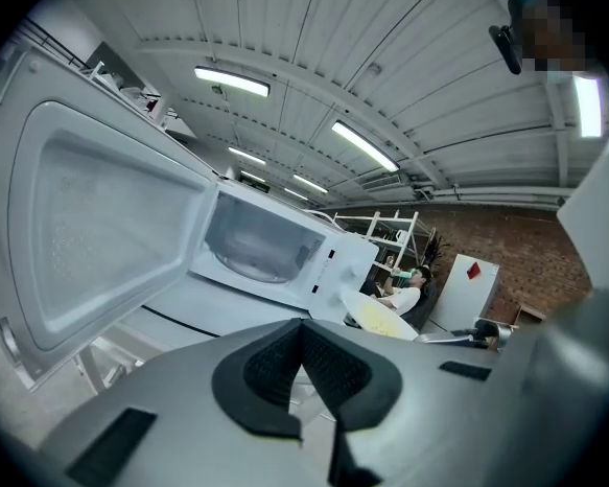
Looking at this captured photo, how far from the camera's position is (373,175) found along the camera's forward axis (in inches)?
124.32

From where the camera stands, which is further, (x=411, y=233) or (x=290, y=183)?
(x=290, y=183)

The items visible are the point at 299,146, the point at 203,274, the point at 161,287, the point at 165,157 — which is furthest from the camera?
the point at 299,146

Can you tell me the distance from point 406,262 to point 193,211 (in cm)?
298.1

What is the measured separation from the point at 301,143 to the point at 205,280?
12.194 feet

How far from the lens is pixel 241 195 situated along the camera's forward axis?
0.322 m

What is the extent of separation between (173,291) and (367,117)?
8.040 ft

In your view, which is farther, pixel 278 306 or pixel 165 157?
pixel 278 306

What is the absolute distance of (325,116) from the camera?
2.123m

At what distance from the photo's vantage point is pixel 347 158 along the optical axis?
122.79 inches

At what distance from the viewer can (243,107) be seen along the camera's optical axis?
2405mm

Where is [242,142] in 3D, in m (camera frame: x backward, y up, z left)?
(-3.646, 2.739, 1.638)

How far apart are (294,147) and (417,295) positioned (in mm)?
3552

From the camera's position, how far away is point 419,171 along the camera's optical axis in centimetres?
235.5

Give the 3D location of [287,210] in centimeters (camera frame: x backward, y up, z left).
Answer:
(-35.4, 7.6, 3.8)

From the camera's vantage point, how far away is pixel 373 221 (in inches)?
117.68

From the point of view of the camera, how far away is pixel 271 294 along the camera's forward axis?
38.1 centimetres
